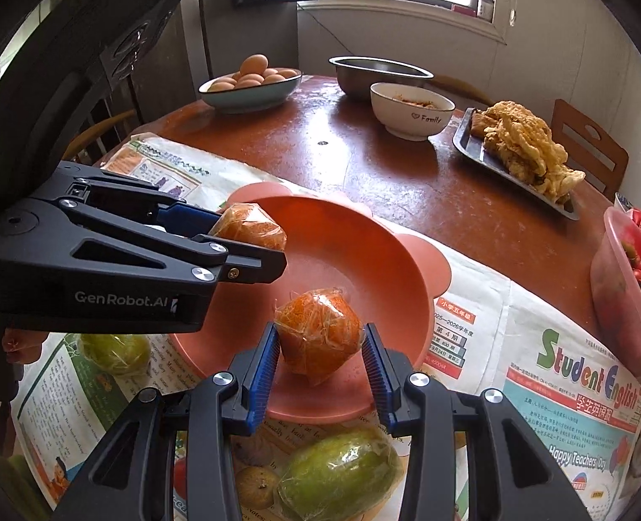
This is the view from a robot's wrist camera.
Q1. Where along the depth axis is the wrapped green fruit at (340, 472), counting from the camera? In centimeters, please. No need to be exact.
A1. 7 cm from the camera.

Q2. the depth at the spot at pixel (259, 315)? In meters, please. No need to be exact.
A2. Depth: 0.15 m.

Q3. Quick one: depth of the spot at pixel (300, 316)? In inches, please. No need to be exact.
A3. 4 in from the camera.

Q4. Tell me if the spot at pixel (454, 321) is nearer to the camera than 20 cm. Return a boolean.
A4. true

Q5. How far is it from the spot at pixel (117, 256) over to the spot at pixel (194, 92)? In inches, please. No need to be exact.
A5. 33 in

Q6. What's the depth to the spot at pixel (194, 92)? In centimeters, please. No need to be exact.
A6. The depth is 62 cm.

